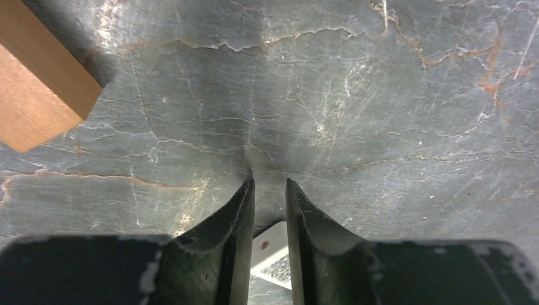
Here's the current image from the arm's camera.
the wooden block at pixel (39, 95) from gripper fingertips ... 0.103 meters.
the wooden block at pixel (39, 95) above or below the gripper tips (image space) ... Above.
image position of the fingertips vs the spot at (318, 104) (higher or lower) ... Lower.
